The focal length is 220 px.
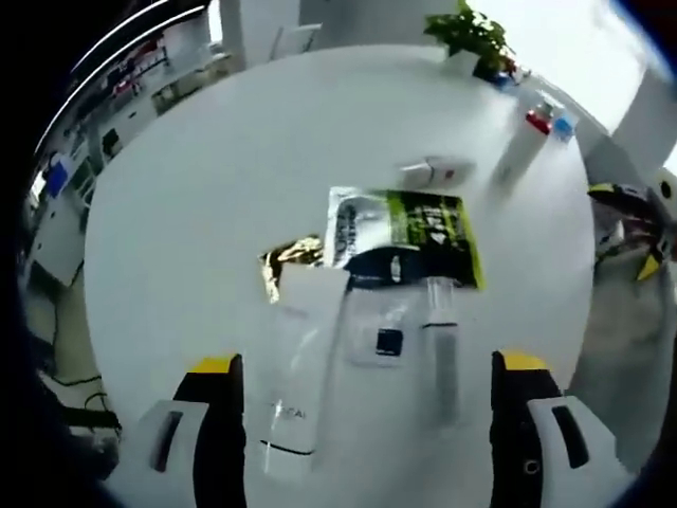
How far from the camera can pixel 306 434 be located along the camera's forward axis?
140 millimetres

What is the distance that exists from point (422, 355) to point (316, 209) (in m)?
0.182

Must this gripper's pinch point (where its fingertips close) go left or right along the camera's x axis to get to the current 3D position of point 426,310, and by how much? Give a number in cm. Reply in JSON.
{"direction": "right", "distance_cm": 5.7}

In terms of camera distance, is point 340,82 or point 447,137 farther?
point 340,82

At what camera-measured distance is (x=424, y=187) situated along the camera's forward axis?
26.0 cm

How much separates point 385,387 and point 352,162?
26.2 centimetres

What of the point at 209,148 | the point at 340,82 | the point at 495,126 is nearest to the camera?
the point at 209,148

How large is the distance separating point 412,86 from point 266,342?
0.638m

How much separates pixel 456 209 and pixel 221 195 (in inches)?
11.73

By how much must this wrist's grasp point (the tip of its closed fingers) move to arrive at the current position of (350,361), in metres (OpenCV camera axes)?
(-0.006, 0.033, 0.047)

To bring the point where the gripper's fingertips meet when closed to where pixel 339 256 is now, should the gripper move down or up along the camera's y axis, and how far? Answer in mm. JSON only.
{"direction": "up", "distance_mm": 54}

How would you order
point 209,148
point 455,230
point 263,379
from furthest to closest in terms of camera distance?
point 209,148, point 455,230, point 263,379

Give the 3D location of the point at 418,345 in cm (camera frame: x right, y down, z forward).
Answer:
(5.0, 7.4, 18.0)

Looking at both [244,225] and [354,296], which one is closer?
[354,296]

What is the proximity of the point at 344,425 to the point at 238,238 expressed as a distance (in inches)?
8.26

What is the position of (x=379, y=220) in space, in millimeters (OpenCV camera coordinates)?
(19, -41, 231)

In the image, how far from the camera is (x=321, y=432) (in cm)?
14.2

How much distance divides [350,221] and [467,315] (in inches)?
5.91

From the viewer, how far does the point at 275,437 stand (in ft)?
0.443

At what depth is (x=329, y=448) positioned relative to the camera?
0.445ft

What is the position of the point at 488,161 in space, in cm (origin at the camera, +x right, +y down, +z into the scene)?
(21.8, -16.9, 31.1)

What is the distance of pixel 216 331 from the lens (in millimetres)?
171

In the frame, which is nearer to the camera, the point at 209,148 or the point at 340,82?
the point at 209,148

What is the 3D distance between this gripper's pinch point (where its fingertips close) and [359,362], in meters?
0.058

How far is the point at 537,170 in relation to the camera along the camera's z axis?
330 millimetres

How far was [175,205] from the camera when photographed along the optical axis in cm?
23.3

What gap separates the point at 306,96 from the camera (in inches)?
14.85
